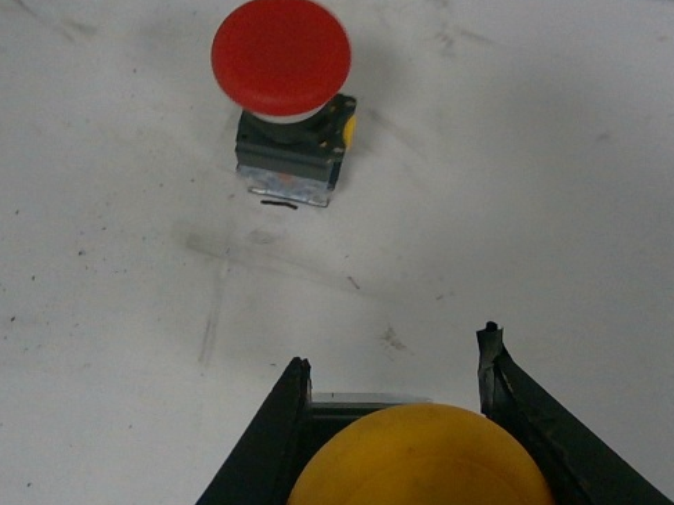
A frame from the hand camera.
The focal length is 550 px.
Distance of the surface at column 161, row 165 from the lens? Answer in m. Roughly is fine. Reply in plain English.
=> I'd estimate 0.22 m.
Please report the distance between the lens and the surface at column 105, row 473. Answer in m. Roughly is fine. Reply in plain English.
=> The surface at column 105, row 473 sits about 0.19 m away.
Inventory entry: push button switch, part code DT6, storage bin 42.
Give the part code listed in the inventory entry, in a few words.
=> Part code DT6
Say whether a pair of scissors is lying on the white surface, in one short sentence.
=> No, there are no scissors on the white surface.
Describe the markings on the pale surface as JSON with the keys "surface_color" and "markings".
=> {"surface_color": "white", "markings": "dark specks and faint smudges"}
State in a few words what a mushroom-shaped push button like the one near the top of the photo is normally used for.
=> Stopping or switching a machine
